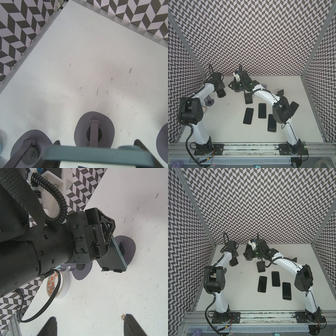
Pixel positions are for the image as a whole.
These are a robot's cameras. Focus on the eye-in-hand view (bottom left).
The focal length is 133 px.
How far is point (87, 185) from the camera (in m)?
0.56
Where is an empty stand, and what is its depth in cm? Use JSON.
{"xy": [79, 269], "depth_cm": 41.8}
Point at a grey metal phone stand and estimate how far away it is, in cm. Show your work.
Location: (129, 248)
Opposite edges: (122, 235), (132, 258)
Size in the image = √((132 - 122)² + (258 - 235)²) = 25 px
True size ≈ 6.5 cm
Distance = focal length × true size / size in the image = 133 × 6.5 / 25 = 34.6 cm
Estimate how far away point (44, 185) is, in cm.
16.1
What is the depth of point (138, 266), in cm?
31.2
